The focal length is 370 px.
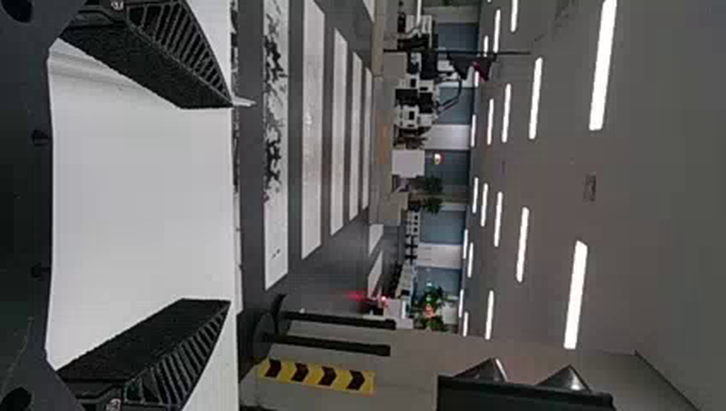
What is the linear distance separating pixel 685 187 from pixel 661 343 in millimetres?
1062

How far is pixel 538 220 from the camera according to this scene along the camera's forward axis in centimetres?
547.7

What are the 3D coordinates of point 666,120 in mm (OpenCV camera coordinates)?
(2135, -585, 2585)

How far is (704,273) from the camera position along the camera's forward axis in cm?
216.4

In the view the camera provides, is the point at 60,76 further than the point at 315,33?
No

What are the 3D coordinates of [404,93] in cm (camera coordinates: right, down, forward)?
(100.6, -266.6, 895.0)

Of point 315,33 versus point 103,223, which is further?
point 315,33

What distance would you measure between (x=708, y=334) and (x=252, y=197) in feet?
9.16

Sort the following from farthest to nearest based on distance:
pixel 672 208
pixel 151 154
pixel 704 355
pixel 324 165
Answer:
pixel 324 165 > pixel 672 208 > pixel 704 355 > pixel 151 154

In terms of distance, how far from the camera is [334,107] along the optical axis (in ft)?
13.34

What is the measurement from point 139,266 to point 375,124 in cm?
644.6

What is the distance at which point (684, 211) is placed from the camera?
236.4cm

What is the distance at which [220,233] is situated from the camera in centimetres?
62.3

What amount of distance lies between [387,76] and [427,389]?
544.3 cm

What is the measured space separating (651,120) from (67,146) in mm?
3484

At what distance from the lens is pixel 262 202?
2.47 m

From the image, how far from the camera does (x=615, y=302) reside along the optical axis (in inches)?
122.44

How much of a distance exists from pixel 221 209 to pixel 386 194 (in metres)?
6.92

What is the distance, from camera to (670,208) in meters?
2.50

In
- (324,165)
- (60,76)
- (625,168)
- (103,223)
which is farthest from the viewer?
(324,165)

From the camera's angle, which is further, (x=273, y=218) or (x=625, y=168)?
(x=625, y=168)

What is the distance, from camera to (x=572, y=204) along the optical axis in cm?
418.4

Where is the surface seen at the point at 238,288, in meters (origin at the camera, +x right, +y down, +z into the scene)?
(-0.741, 0.506, 2.210)
